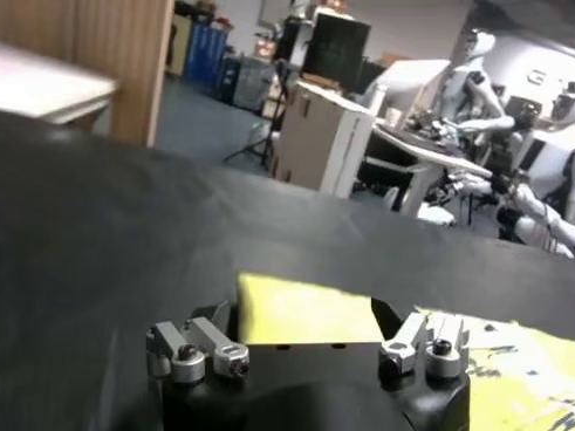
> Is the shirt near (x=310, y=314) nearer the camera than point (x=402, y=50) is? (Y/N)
Y
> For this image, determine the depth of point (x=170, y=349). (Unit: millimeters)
It's 159 mm away.
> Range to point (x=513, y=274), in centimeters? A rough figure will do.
Depth: 53 cm.
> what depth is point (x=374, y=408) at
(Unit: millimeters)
It's 133 mm away.
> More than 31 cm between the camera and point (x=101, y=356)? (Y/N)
N
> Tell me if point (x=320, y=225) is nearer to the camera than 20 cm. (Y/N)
N
